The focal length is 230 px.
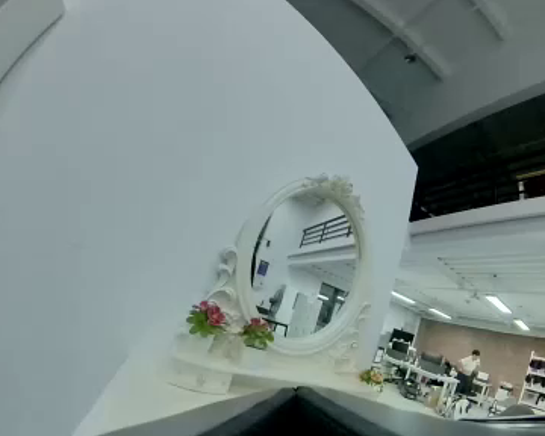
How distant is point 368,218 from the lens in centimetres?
90.7

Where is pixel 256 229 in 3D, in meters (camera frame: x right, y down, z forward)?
(-0.051, 0.035, 0.738)

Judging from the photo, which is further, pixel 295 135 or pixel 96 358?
pixel 295 135

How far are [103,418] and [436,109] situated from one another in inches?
200.52

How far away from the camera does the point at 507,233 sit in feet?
6.298

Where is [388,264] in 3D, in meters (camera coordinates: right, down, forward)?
(0.525, 0.194, 0.940)

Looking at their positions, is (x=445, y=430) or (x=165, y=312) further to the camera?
(x=165, y=312)

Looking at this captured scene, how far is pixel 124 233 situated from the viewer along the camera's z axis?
648 millimetres

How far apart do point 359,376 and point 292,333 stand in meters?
0.356

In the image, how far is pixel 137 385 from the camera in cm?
41.8

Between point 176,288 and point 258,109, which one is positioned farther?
point 258,109

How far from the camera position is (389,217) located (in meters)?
1.004

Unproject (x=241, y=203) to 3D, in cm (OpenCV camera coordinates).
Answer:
(-10.5, -5.0, 78.8)

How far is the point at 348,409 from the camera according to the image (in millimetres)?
64

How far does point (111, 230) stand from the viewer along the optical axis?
636 mm

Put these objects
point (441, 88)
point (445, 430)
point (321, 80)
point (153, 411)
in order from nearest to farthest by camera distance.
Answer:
point (445, 430) < point (153, 411) < point (321, 80) < point (441, 88)

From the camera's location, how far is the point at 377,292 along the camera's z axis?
87.9cm

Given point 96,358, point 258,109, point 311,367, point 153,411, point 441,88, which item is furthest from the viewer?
point 441,88

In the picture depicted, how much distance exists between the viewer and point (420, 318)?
13.584 ft

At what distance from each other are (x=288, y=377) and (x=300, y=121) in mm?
949

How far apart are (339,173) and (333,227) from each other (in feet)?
0.760

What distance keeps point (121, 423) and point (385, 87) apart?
18.003 feet

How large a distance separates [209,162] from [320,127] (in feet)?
1.603
